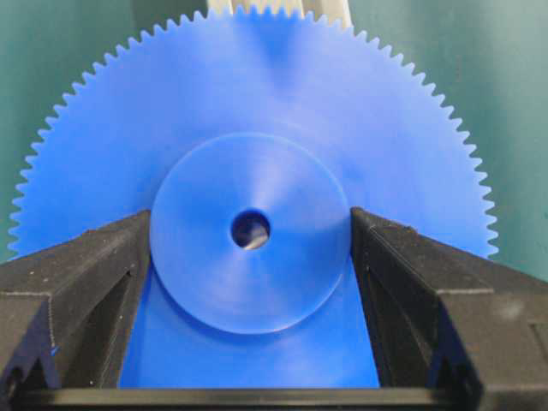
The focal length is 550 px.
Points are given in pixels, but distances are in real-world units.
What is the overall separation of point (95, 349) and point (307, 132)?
0.083 meters

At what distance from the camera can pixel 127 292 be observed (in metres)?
0.135

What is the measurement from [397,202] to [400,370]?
2.20 inches

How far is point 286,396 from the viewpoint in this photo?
7.2 centimetres

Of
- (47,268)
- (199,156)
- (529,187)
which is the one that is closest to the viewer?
(47,268)

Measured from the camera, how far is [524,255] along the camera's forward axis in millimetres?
253

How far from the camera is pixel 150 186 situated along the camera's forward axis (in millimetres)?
159

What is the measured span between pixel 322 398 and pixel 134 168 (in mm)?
104

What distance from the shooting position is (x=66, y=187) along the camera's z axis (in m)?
0.157

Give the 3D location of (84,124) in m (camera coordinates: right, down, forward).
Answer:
(-0.052, -0.022, 0.158)

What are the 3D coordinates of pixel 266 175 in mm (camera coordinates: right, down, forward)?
(1, -7, 155)

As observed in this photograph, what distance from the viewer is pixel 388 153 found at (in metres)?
0.160

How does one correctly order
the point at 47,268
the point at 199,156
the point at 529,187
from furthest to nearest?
the point at 529,187 → the point at 199,156 → the point at 47,268

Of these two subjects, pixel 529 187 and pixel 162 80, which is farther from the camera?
pixel 529 187

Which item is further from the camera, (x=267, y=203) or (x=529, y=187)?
(x=529, y=187)

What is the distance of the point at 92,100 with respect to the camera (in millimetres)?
158

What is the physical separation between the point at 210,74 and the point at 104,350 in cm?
8.2

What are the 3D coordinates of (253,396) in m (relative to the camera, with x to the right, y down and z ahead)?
(-0.001, 0.026, 0.072)

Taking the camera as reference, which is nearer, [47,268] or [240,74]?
[47,268]

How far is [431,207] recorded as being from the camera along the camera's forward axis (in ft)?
0.525

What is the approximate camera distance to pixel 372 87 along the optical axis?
0.523 feet

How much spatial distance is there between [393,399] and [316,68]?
109 mm

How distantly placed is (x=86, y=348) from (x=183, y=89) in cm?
7.7
